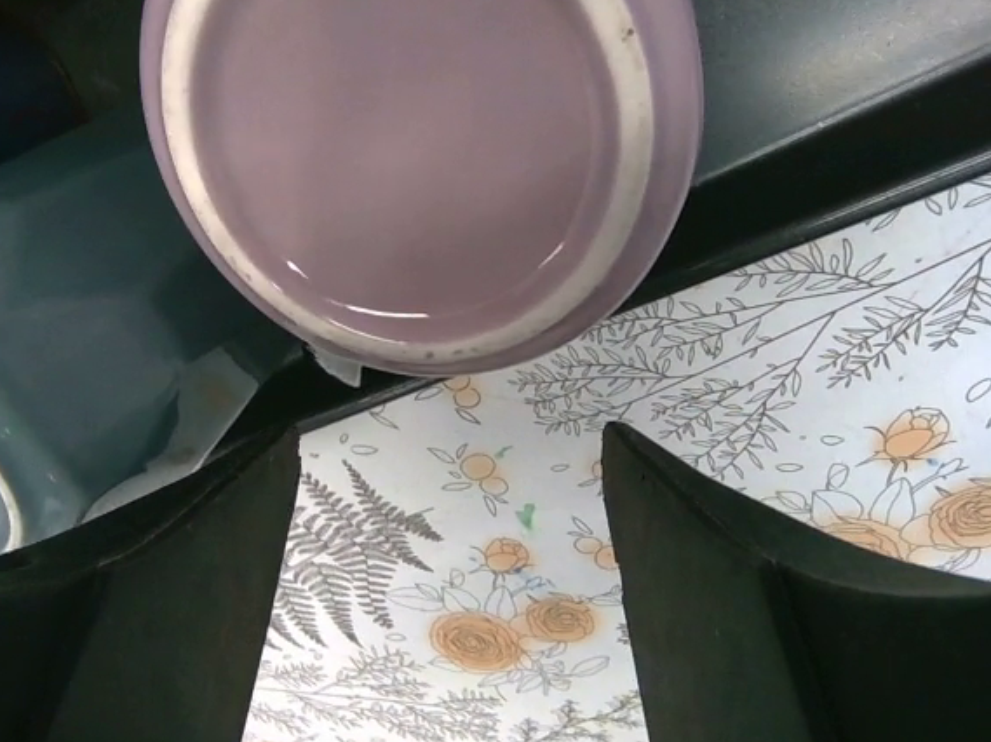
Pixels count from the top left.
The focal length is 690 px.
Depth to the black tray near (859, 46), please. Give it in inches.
Approximately 5.9 in
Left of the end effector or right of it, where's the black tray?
Right
